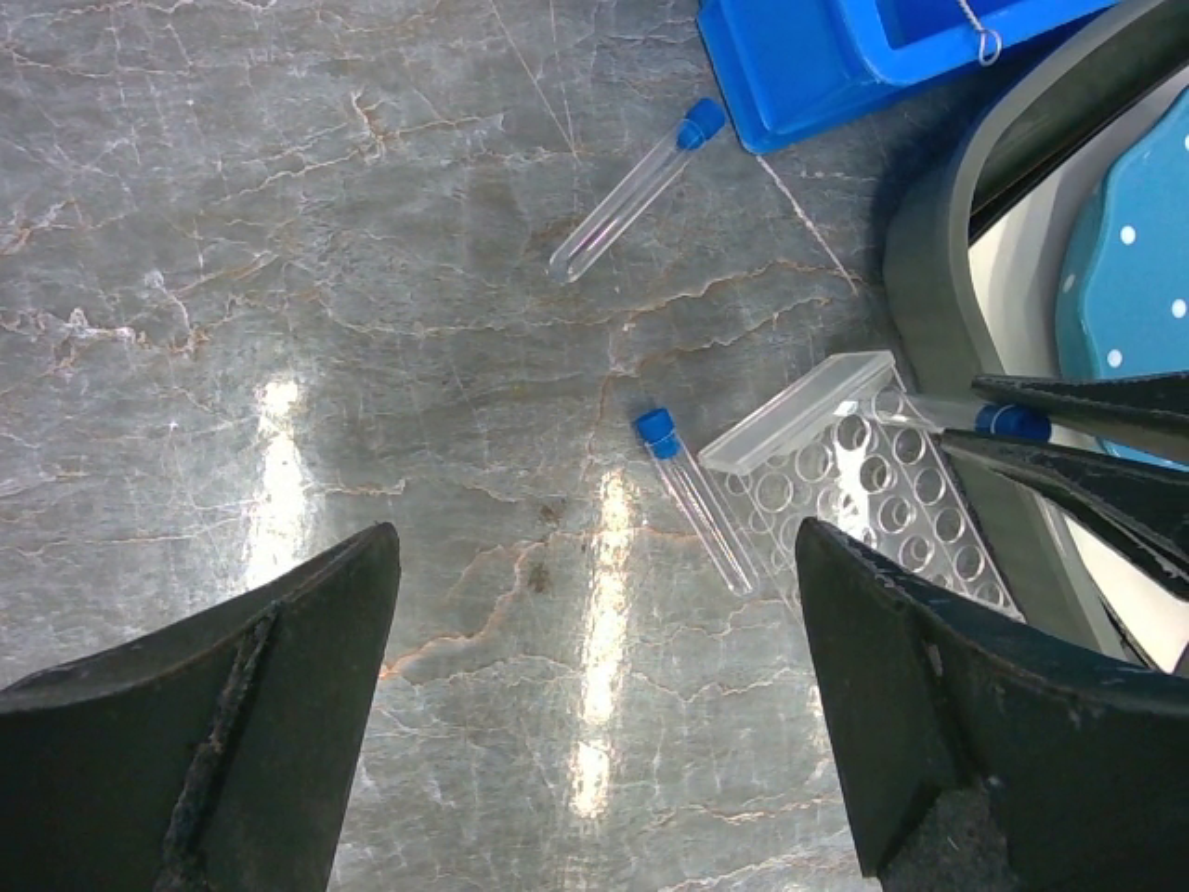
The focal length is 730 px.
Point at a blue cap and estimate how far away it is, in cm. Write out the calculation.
Location: (654, 426)
Edge pixels: (648, 412), (671, 457)
Size in the image = sqrt((671 - 648)**2 + (457 - 412)**2) = 51 px
True size ~ 1.9 cm
Depth = focal length * true size / size in the image = 730 * 1.9 / 51 = 27.2 cm
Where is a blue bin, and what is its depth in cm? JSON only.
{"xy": [803, 65], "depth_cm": 23.2}
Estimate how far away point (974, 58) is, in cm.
21.0
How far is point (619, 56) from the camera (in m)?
0.266
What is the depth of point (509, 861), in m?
0.278
